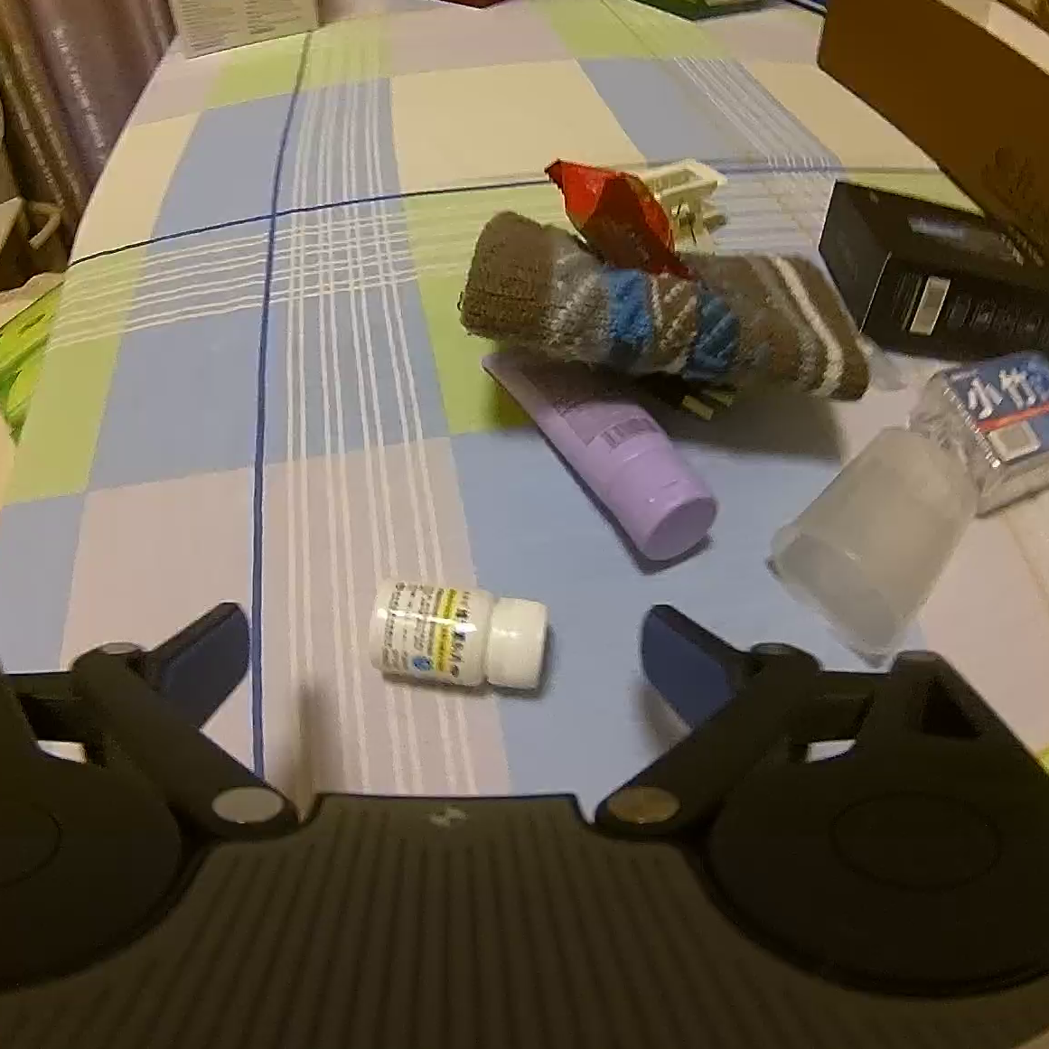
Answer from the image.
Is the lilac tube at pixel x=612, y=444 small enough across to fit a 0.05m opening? Yes
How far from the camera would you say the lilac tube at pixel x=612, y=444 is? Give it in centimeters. ~20.9cm
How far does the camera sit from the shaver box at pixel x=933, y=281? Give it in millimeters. ~229mm
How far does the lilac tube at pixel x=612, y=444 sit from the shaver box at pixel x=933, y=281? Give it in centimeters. ~17.3cm
